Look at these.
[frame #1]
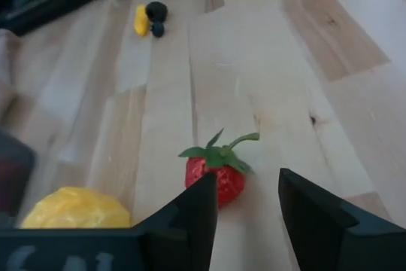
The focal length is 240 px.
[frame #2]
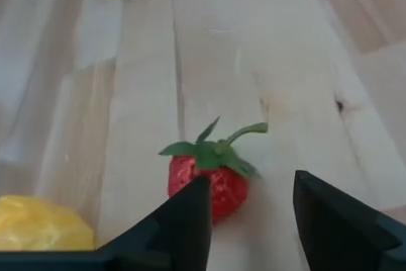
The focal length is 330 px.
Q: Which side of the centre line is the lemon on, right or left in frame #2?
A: left
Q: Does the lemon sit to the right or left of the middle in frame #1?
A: left
